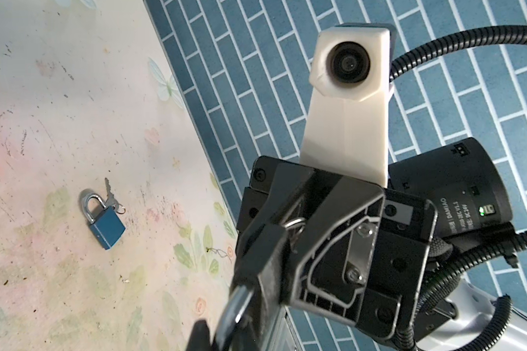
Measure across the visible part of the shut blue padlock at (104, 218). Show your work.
Real span ≈ 6.3 cm
Opposite edges: (94, 193), (114, 243)
Span in pixels = √((114 - 94)² + (243 - 193)²) = 54 px
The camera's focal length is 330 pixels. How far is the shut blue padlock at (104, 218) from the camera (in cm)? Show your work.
Depth = focal length · real span / span in pixels = 330 · 6.3 / 54 = 38.5 cm
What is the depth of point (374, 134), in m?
0.16
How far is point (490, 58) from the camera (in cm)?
54.9
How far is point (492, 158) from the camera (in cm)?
57.4
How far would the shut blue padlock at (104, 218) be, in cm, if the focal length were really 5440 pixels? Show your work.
Depth = focal length · real span / span in pixels = 5440 · 6.3 / 54 = 634.7 cm
